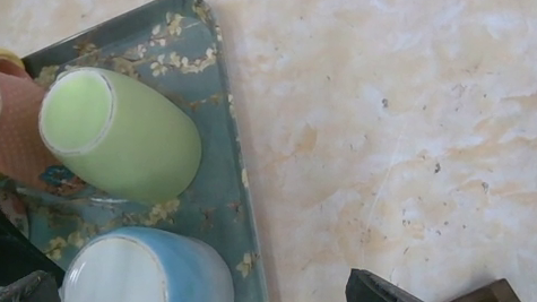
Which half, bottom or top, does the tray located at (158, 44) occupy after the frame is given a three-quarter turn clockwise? Bottom
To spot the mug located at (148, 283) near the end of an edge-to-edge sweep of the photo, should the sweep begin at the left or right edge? Right
